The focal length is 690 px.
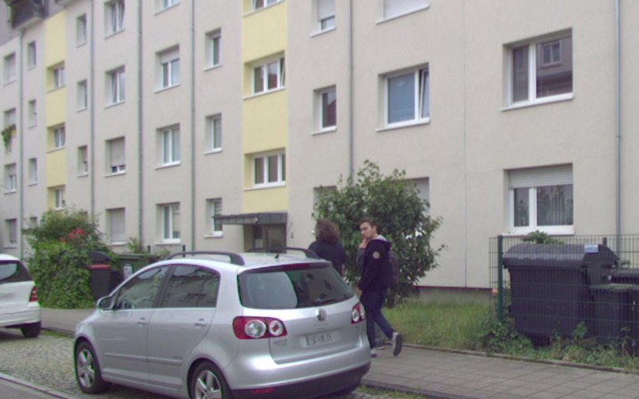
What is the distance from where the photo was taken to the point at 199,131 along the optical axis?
2469cm

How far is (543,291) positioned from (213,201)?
16.9 m

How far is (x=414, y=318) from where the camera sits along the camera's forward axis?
35.3 feet

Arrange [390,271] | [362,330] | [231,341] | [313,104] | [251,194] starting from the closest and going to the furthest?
1. [231,341]
2. [362,330]
3. [390,271]
4. [313,104]
5. [251,194]

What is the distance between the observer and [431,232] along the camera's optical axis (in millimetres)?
13474

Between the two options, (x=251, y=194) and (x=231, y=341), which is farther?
(x=251, y=194)

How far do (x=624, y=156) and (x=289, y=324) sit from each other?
8.91 meters

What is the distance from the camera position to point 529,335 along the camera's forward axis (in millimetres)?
8932

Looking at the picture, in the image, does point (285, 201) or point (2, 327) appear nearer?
point (2, 327)

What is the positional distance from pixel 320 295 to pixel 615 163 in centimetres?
854

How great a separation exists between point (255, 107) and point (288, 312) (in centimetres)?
1628

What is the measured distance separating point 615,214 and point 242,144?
1291cm

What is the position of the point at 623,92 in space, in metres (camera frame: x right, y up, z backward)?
(5.81, 2.03, -12.69)

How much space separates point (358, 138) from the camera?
18.5 metres

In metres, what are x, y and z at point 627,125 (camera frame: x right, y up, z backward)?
(5.87, 1.41, -12.60)

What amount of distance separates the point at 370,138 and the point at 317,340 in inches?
469

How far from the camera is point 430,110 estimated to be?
1652 centimetres

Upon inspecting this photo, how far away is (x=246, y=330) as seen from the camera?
6278 millimetres

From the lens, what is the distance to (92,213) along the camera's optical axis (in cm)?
3084

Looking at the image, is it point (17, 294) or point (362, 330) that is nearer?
point (362, 330)

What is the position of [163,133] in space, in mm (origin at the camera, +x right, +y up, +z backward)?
(-5609, 2332, -27102)

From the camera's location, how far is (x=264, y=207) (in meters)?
21.6

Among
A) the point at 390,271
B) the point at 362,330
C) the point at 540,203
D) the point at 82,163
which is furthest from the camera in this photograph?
the point at 82,163
